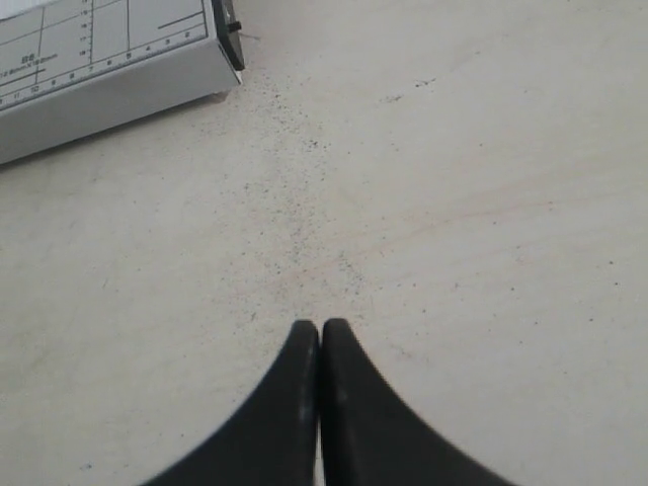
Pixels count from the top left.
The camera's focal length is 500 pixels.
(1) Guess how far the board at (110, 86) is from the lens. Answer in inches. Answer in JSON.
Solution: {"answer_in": 9.5}
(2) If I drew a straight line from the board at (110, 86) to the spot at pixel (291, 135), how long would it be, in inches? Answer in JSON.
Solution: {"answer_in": 3.5}
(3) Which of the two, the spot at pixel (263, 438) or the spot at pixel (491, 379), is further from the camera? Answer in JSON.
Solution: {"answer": "spot at pixel (491, 379)"}
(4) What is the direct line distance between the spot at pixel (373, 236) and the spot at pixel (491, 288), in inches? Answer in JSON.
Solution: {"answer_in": 2.0}
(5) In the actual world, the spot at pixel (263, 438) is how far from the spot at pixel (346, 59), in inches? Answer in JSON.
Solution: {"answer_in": 8.6}
